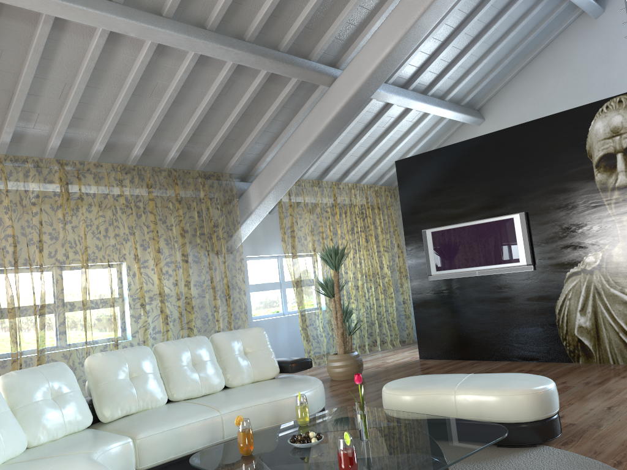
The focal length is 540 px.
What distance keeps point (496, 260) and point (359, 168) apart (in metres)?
2.85

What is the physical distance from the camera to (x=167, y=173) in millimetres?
10605

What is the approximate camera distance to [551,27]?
23.5ft

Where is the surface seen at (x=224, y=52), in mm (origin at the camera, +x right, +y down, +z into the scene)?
(-794, -1624, 4841)

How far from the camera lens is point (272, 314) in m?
8.15

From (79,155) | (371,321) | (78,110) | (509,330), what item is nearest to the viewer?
(78,110)

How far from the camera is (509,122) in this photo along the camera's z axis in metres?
7.82

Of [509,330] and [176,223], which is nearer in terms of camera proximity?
[509,330]

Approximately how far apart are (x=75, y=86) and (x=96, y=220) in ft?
21.0

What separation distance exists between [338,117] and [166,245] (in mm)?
6501

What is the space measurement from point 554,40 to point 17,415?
7.50 meters

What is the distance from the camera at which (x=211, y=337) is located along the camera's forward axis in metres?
4.14

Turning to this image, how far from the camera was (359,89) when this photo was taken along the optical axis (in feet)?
18.3

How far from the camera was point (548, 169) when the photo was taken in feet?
18.9

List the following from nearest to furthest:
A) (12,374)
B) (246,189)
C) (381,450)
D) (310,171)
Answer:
1. (381,450)
2. (12,374)
3. (246,189)
4. (310,171)

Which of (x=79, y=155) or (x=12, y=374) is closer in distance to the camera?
(x=12, y=374)

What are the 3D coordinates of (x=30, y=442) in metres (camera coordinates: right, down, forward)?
(-1.50, 1.10, 2.88)

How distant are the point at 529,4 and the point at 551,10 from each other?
499 mm

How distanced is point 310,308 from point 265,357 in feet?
30.3

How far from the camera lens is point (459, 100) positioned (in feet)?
25.5

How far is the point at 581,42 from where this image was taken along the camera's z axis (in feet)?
23.3

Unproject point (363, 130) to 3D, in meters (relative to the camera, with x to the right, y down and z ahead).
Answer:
(0.68, -1.42, 7.41)

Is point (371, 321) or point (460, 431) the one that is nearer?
point (460, 431)
